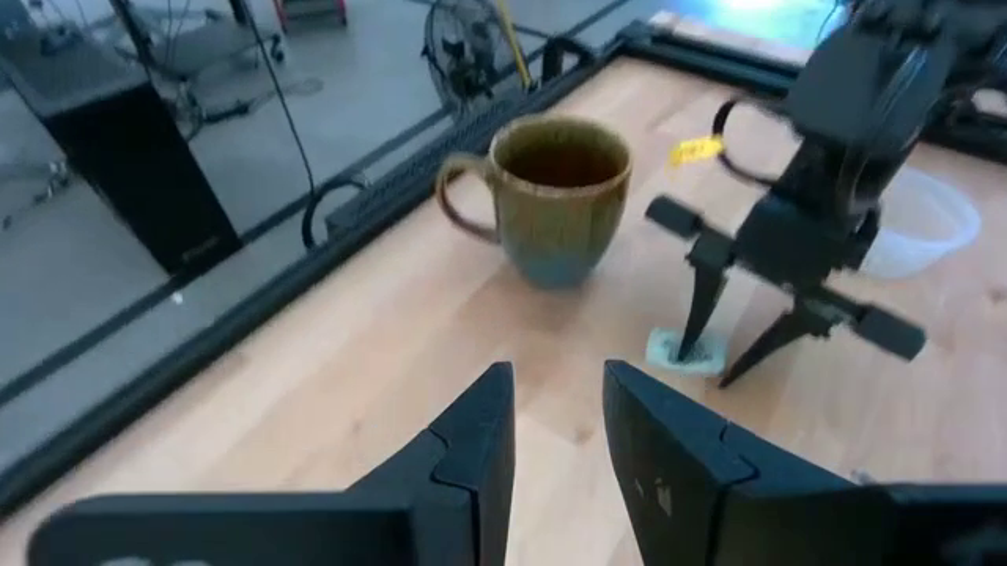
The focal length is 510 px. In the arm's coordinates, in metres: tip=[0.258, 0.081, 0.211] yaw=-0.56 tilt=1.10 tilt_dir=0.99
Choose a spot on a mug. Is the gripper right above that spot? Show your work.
Mug: pixel (554, 170)
Where the gripper would land: below the picture
Gap right in the picture ≈ 0.032 m
Gap up in the picture ≈ 0.299 m
Picture right, in the arm's axes = (cos(yaw), sin(yaw)) = (cos(-0.56), sin(-0.56)) = (0.847, -0.531)
Picture up, in the arm's axes = (-sin(yaw), cos(yaw)) = (0.531, 0.847)
Move = gap right × picture right + gap up × picture up = 0.032 × (0.847, -0.531) + 0.299 × (0.531, 0.847) = (0.186, 0.236) m
Goal = tip + move = (0.258, 0.081) + (0.186, 0.236) = (0.444, 0.317) m
Distance to move = √(0.186² + 0.236²) = 0.300 m
Lined up (within 0.02 m)? 0.300 ≥ 0.02, so no
